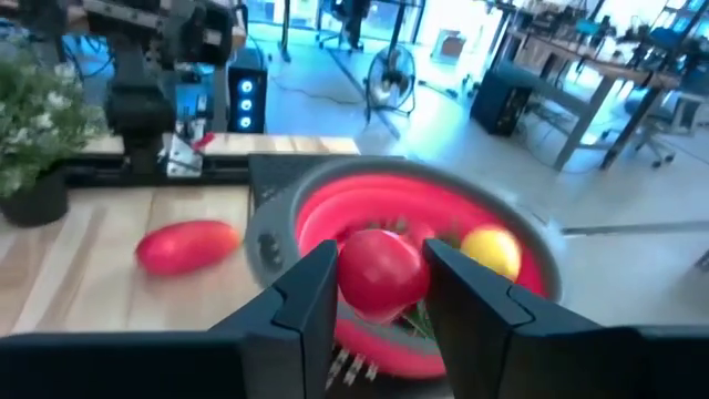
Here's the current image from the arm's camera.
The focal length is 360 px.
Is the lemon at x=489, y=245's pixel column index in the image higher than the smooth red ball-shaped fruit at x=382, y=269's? yes
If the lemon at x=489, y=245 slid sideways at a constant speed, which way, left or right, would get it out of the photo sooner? right
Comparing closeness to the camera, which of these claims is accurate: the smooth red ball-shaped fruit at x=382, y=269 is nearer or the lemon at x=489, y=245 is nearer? the smooth red ball-shaped fruit is nearer
